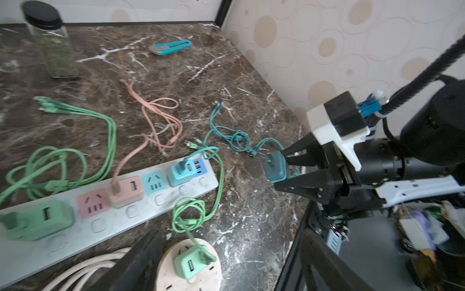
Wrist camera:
If the green charger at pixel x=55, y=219 slid a bit rightward in the camera's view, would the room between it and the gripper become larger or smaller? smaller
In a per-half count of items, which half's total, right or left, does the green charger not add to? right
